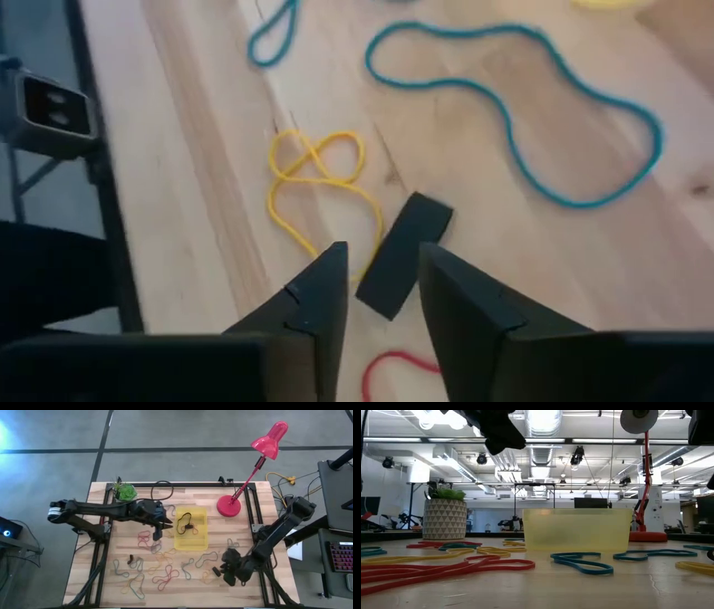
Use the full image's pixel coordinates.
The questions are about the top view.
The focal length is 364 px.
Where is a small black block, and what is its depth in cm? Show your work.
Location: (403, 254)
Edges: (372, 308), (434, 200)
Span in the image = sqrt((434 - 372)^2 + (308 - 200)^2) = 125 px
Real span ≈ 5.4 cm
Depth = focal length * real span / span in the image = 364 * 5.4 / 125 = 15.7 cm
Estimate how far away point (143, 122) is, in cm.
26.0
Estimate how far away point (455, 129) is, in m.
0.171
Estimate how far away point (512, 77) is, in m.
0.165
